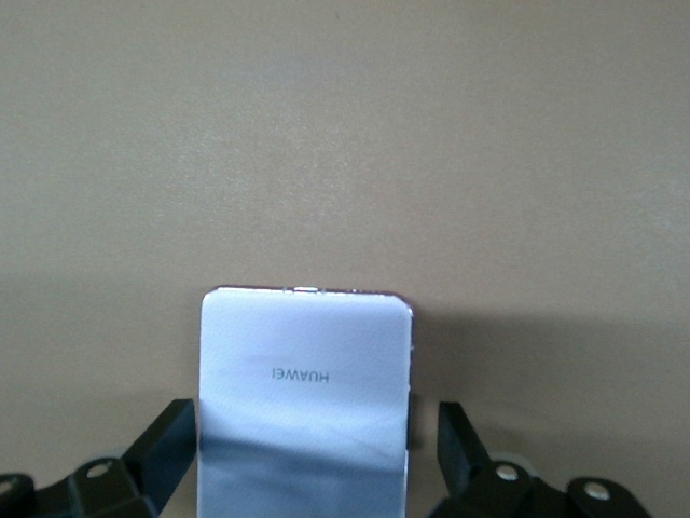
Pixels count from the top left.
Distance of the phone at (306,379) from the lens? Answer in a sentence. The phone at (306,379) has a depth from the camera of 0.143 metres.
From this vantage point, how far off is the spot at pixel (508,316)? Answer in a sentence. Looking through the camera, the spot at pixel (508,316) is about 0.155 metres away.
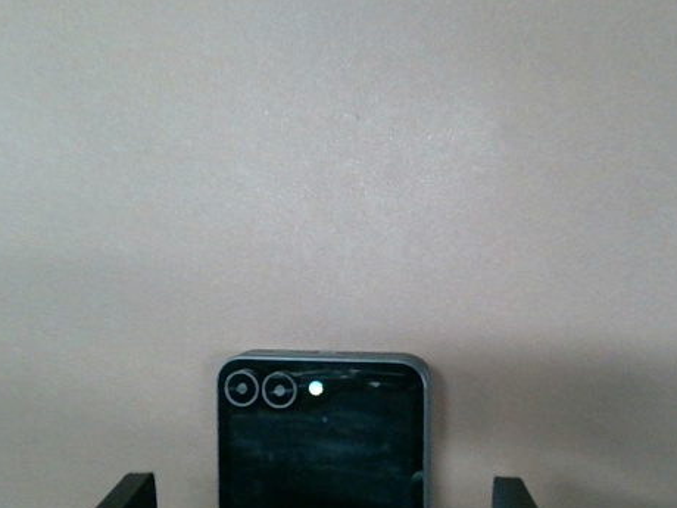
Distance of the small squarish black phone at (323,480) from the lens? Answer in a sentence. The small squarish black phone at (323,480) has a depth from the camera of 0.183 metres.
From this vantage point, how far off is the spot at pixel (74,195)? Answer in a sentence. Looking through the camera, the spot at pixel (74,195) is about 0.226 metres away.
